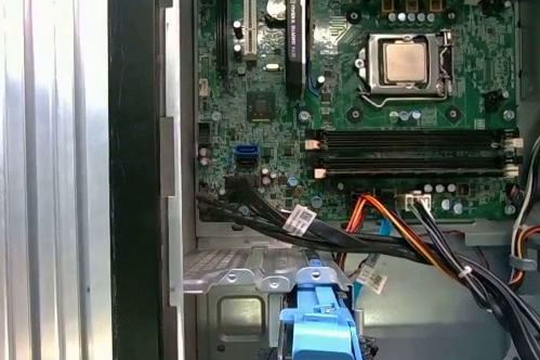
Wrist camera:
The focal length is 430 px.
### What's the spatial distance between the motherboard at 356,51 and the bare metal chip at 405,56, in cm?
3.7 centimetres.

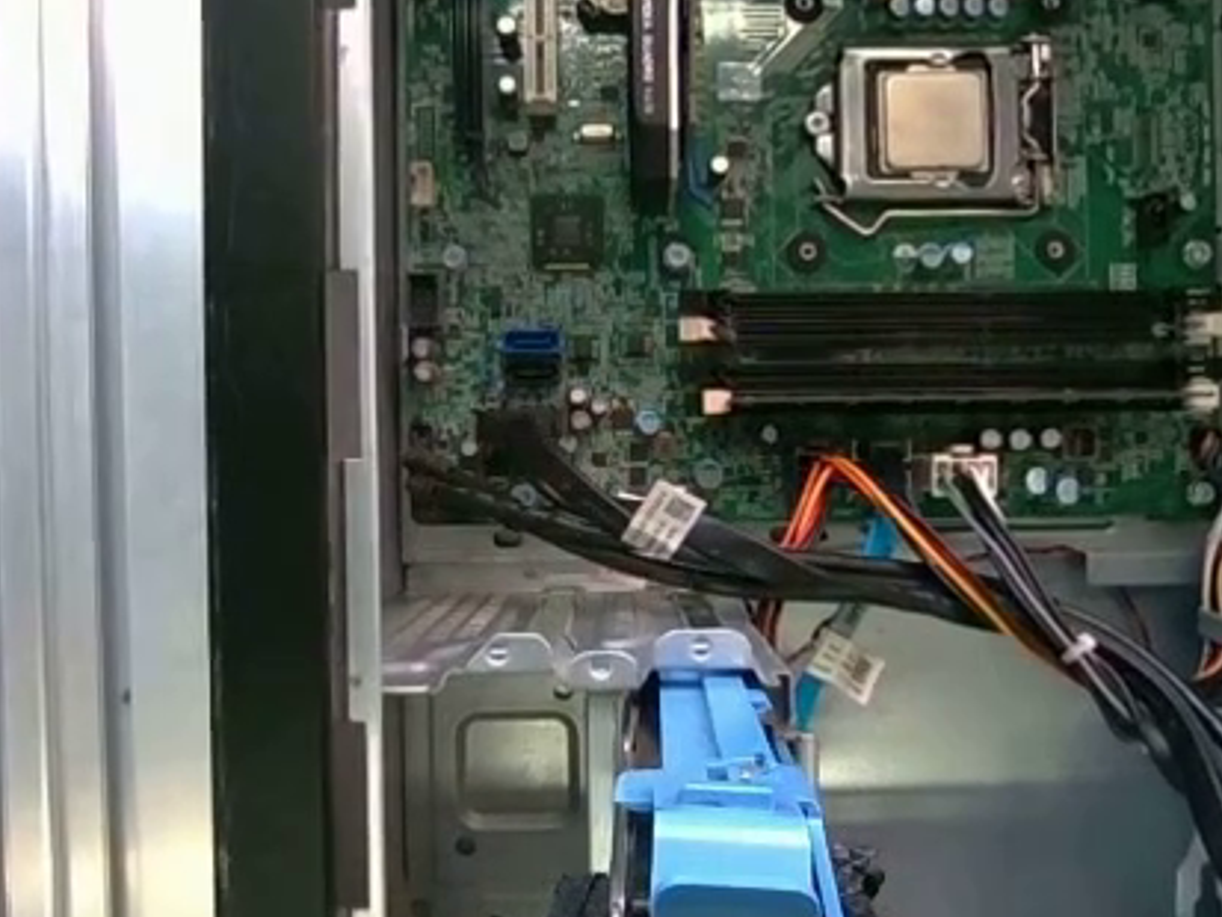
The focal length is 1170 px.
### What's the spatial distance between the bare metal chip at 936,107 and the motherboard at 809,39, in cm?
4.3 centimetres.

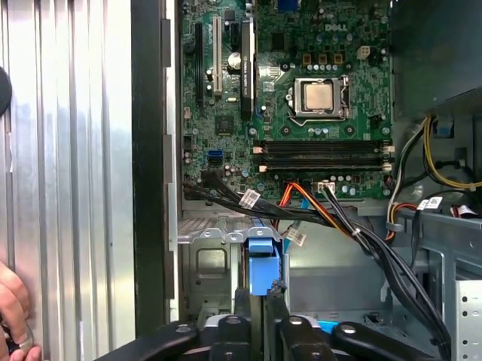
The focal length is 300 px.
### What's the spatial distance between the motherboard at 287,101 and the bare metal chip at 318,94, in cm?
3.7 centimetres.

